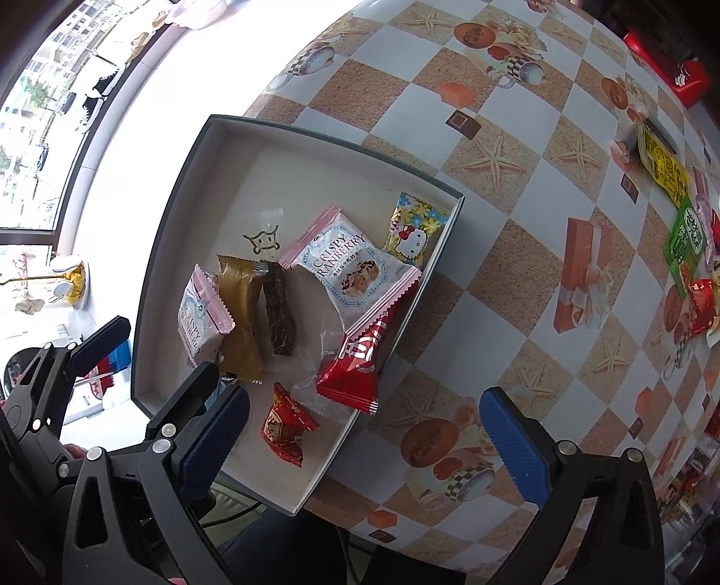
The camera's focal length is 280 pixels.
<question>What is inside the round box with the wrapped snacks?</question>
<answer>The box is four-sided, not round; it holds wrapped snacks</answer>
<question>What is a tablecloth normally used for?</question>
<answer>Covering and protecting a table</answer>
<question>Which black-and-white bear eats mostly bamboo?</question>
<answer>The giant panda</answer>
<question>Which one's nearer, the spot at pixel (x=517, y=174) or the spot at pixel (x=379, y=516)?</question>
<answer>spot at pixel (x=517, y=174)</answer>
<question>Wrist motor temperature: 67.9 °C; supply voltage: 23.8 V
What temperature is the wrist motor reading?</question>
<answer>The wrist motor is reading 67.9 °C.</answer>
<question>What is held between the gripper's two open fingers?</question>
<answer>Nothing</answer>
